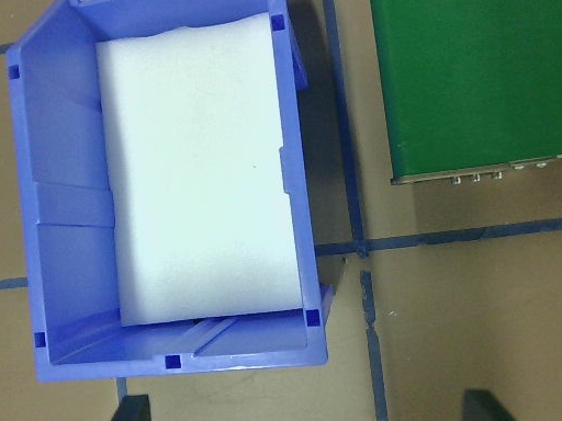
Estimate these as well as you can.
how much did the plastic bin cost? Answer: i can't tell its price from the photo.
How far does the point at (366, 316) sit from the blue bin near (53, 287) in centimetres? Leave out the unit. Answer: 25.8
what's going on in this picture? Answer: a blue plastic bin with a white sheet lying in it sits next to a green object with a metal edge, on a brown surface marked with blue tape lines.
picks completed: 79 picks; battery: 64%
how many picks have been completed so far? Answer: 79 picks have been completed.
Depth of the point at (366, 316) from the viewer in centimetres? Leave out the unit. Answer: 44.9
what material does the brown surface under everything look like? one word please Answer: cardboard
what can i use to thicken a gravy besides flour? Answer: a cornstarch slurry
